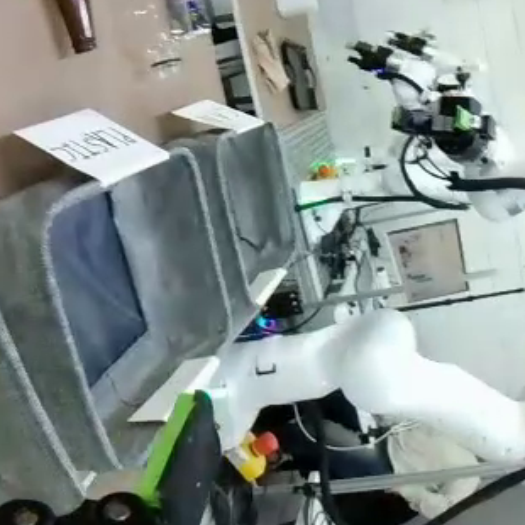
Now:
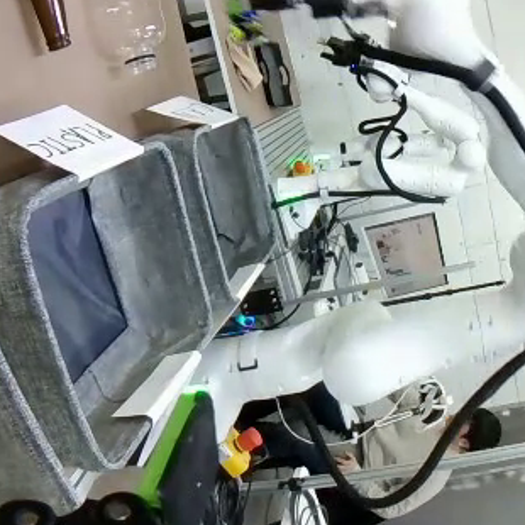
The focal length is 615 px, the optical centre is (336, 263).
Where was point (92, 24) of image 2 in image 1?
[118, 27]
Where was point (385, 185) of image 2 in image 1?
[408, 190]
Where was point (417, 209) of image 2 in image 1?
[439, 214]
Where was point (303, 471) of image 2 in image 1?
[317, 476]
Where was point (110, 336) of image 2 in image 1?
[129, 339]
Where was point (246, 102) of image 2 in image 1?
[271, 105]
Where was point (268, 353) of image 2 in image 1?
[286, 357]
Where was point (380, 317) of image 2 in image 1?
[398, 326]
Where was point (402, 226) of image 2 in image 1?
[424, 231]
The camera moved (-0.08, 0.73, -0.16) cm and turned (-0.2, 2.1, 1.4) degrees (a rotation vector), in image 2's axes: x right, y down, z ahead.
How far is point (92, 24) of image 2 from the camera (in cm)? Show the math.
Match in image 1: (118, 27)
Lens distortion: too large to triangulate
Depth by eye ≈ 68.7 cm
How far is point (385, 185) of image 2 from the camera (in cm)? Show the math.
Match in image 1: (408, 190)
Lens distortion: small
Without the rotation = (408, 190) rotated by (0.2, -2.1, -1.4) degrees = (383, 187)
Shift in x = 383 − 385 = -2 px, too small to triangulate
Depth by eye ≈ 204.0 cm
